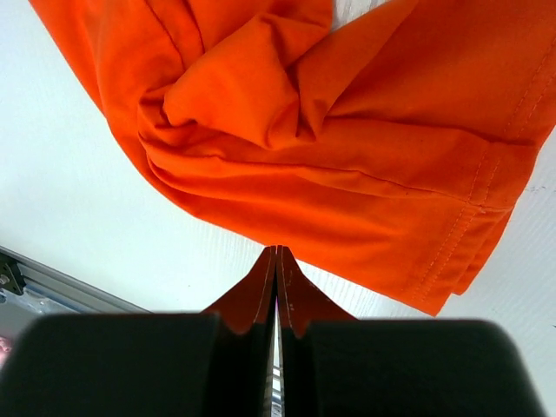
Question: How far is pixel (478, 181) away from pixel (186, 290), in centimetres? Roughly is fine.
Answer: 29cm.

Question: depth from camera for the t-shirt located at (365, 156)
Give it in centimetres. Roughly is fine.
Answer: 19cm.

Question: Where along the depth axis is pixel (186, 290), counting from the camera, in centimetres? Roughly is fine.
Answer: 35cm.

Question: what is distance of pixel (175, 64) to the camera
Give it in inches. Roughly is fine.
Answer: 8in.

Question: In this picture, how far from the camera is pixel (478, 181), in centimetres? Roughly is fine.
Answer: 18cm.

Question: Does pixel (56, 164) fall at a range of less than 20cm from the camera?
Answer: No.

